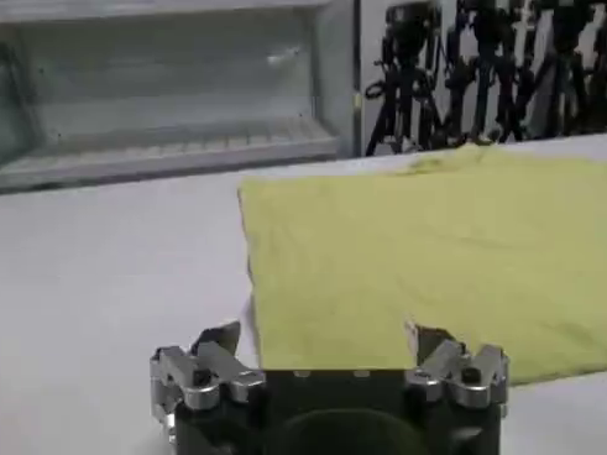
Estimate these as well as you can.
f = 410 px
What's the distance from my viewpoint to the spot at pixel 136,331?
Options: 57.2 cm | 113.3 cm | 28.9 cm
28.9 cm
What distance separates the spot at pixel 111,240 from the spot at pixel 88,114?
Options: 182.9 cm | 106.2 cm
106.2 cm
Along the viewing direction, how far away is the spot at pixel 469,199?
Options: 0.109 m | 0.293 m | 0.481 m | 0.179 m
0.481 m
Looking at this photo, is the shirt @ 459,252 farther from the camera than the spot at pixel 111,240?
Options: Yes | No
No
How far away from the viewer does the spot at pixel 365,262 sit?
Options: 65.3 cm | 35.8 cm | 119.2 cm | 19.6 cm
35.8 cm
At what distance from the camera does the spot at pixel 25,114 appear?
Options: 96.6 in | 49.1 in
49.1 in
